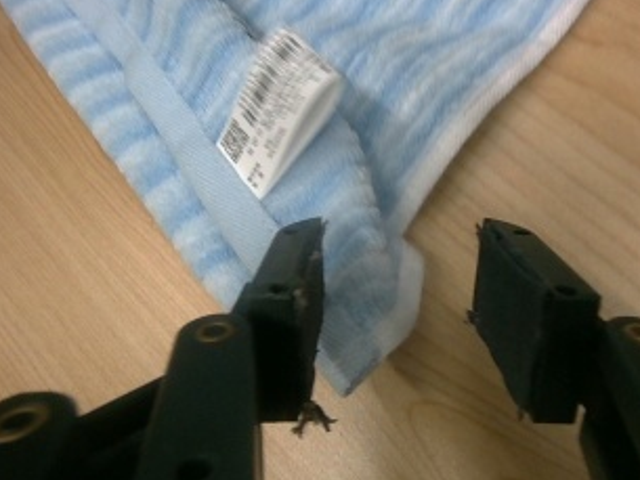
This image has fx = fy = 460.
* **the surface at [292, 342] range from camera (centimeters):** 7.4
* **the surface at [164, 311] z distance from camera (centimeters):** 15.7
* **proximity winner the surface at [231, 290] vs the surface at [288, 273]:** surface at [288, 273]
* **estimated depth of the white care label seen at [280, 105] (centimeters):** 11.9
* **camera depth of the surface at [448, 166] (centimeters):** 14.7
* **Distance (the surface at [97, 36], the white care label seen at [280, 105]) (centimeters):** 11.3
* **depth to the surface at [97, 36] (centimeters):** 18.7
